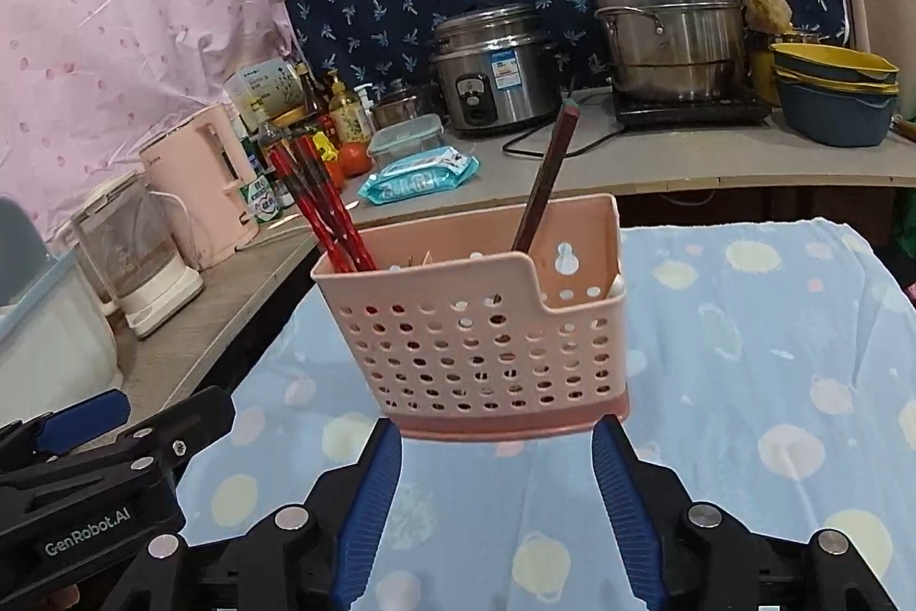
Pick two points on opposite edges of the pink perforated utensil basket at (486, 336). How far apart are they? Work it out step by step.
Physical size: about 15.9 cm
Opposite edges: (460, 214), (491, 440)
Apparent size = sqrt((491 - 460)^2 + (440 - 214)^2) = 228 px
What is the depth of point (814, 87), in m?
0.498
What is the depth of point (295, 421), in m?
0.370
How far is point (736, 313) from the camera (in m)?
0.361
